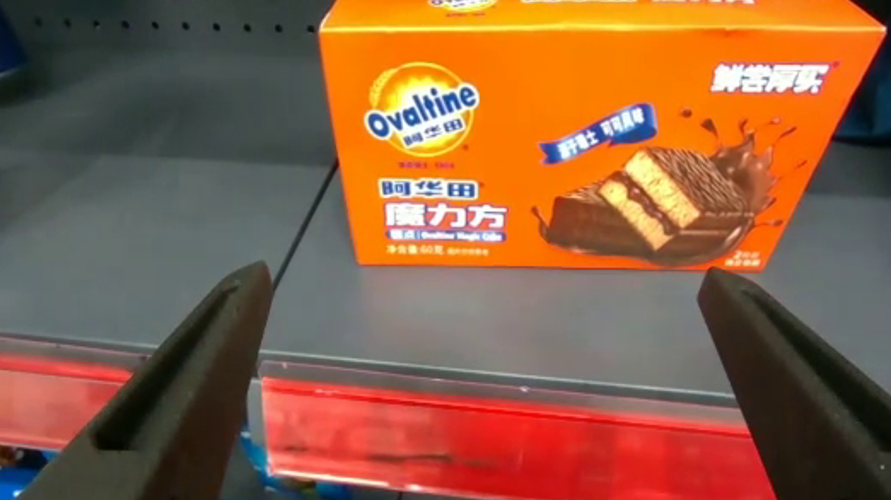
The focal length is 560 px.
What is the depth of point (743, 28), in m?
0.19
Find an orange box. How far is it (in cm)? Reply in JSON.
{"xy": [579, 130], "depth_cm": 22.4}
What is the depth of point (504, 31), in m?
0.20
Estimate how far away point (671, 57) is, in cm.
20.2
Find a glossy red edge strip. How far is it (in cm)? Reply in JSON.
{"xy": [647, 465], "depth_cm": 22.1}
